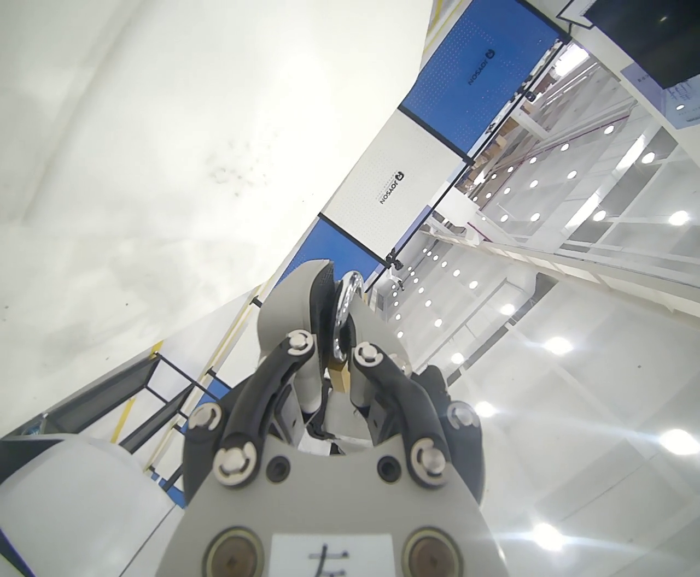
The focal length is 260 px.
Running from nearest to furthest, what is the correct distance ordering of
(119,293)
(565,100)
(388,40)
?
(119,293) → (388,40) → (565,100)

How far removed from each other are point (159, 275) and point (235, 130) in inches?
6.34

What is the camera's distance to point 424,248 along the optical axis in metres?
9.77

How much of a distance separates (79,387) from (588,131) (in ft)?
32.28

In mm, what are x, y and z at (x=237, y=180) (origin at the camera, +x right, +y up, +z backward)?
(-100, 106, -250)

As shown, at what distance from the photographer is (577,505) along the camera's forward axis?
457.3cm

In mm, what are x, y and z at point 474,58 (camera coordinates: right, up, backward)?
(1396, 2397, -2549)

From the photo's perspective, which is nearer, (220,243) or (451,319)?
(220,243)

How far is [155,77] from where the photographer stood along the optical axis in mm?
123

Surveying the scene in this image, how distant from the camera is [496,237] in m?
7.65

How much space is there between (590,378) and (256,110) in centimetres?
748.8

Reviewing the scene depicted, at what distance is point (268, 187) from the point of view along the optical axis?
12.51 inches

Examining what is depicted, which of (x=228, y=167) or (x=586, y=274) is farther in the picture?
(x=586, y=274)

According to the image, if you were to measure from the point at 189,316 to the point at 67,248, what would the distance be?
0.29 m

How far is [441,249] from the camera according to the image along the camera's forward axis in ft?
31.32

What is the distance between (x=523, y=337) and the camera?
675.2cm

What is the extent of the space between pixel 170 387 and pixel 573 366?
24.959 ft

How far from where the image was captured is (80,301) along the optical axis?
0.615 feet

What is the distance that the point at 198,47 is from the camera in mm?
129

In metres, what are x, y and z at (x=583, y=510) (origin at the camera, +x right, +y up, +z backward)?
(4.774, -4.338, -4.557)

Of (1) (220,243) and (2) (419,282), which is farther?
(2) (419,282)

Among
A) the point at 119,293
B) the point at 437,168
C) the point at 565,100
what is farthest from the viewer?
the point at 565,100

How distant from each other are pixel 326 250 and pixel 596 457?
21.237 feet
